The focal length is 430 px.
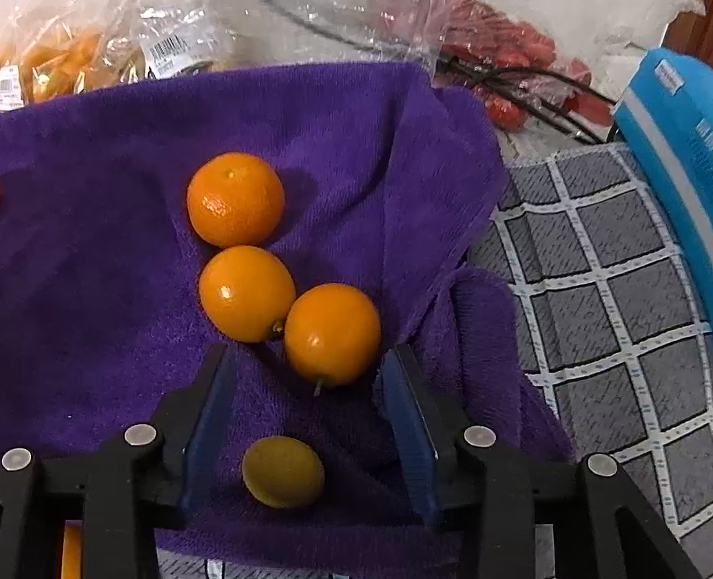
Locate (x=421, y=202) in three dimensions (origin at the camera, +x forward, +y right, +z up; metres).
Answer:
(0.161, 0.025, 0.033)

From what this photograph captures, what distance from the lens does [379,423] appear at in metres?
0.135

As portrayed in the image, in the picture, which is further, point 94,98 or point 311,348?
point 94,98

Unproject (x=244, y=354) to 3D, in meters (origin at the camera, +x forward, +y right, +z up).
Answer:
(0.144, -0.039, -0.023)

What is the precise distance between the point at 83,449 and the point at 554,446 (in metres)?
0.168

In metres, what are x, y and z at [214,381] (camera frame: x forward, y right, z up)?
(0.092, -0.032, -0.022)

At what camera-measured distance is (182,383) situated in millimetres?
145

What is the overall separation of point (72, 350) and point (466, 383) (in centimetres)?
15.3

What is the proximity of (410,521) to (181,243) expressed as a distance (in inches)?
5.57

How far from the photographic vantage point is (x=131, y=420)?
0.137 m

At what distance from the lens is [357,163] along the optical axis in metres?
0.188

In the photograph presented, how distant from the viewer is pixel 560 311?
0.164 metres

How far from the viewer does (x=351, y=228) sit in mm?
179

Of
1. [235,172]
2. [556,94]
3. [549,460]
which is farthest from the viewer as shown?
[556,94]

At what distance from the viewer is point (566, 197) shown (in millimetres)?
187

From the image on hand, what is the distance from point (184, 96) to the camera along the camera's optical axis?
191 millimetres

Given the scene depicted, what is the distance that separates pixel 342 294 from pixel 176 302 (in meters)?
0.072

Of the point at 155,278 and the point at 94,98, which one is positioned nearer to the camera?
the point at 155,278

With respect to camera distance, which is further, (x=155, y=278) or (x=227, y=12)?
(x=227, y=12)

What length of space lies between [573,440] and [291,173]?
0.167 m

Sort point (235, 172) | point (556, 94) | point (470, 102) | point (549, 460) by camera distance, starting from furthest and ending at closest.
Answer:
point (556, 94) > point (470, 102) > point (235, 172) > point (549, 460)

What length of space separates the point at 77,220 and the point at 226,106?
0.323 ft

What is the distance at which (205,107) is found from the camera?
0.194 metres
